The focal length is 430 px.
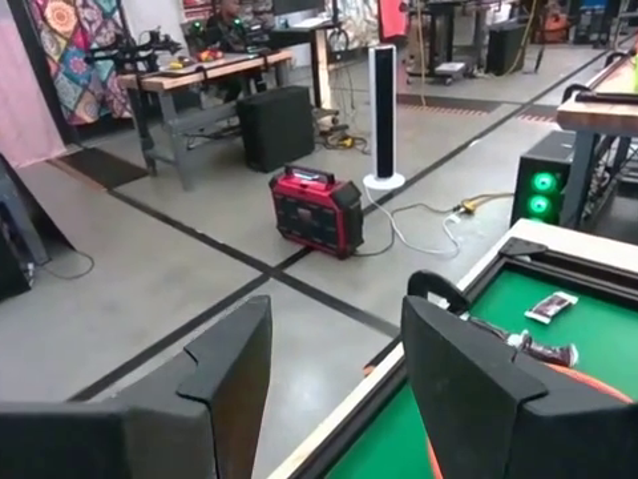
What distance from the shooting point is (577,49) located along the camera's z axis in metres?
5.990

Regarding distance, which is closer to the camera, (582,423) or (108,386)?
(582,423)

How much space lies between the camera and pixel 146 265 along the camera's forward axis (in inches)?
96.27

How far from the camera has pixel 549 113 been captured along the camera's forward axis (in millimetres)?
4061

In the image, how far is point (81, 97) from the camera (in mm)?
4526

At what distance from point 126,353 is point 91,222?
5.111 feet

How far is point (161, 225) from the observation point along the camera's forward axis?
2.873 metres

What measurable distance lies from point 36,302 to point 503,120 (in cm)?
391.8

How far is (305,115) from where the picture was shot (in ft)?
11.881

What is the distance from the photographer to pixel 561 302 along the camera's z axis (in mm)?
613

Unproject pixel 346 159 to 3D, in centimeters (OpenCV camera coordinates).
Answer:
(22.3, -66.9, 360.7)

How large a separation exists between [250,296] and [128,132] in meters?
3.854

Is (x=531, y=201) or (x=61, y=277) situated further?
(x=61, y=277)

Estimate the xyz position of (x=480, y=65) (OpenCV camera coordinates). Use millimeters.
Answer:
(2046, -2203, 5535)

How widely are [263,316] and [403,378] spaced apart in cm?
47.1

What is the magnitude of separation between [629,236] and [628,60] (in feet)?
2.515

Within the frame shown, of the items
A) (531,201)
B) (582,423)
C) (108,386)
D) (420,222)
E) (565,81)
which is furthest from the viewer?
(565,81)

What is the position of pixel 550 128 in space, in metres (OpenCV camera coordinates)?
(1.958, -0.938, 3.698)

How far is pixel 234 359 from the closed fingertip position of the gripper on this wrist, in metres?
0.045

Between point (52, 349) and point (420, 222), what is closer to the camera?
point (52, 349)

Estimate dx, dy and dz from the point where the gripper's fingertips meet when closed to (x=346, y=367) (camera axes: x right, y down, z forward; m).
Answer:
(0.097, 0.475, 1.551)

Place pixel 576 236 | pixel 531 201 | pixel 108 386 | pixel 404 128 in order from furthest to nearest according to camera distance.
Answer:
pixel 404 128 → pixel 531 201 → pixel 108 386 → pixel 576 236

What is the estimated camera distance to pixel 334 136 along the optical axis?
13.273ft

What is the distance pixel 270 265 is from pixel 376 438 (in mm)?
1889

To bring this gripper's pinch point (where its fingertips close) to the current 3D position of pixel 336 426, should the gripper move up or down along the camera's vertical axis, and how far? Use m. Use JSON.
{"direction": "down", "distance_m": 0.184}

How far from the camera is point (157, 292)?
7.250ft

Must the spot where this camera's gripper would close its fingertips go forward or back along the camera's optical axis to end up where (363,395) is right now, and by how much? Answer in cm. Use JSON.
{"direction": "forward", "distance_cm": 39.1}
